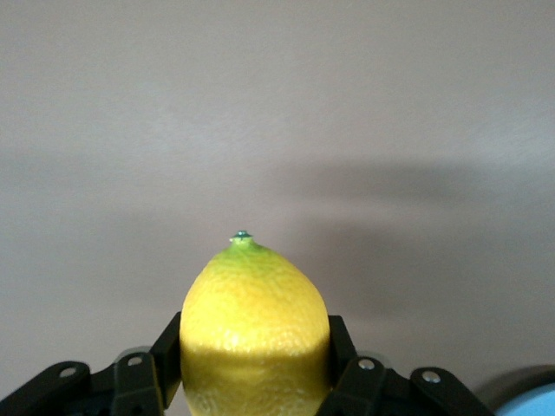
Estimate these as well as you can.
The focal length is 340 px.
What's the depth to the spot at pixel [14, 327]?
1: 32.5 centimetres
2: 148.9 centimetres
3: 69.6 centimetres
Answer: 1
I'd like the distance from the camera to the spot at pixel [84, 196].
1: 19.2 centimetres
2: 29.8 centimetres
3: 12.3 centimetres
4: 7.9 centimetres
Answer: 2
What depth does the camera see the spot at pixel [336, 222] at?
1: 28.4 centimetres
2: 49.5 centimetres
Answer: 1
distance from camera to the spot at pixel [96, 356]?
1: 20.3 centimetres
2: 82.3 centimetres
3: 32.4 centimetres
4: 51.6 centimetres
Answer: 3
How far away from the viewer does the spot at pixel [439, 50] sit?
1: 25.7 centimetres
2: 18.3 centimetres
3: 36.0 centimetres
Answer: 1
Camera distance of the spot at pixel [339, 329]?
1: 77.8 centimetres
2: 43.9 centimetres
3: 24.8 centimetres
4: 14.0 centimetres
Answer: 4
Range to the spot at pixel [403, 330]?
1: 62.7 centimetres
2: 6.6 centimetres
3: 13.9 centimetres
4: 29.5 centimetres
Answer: 4
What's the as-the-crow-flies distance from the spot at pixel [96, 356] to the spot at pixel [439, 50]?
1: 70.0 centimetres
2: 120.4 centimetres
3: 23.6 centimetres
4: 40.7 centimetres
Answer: 4
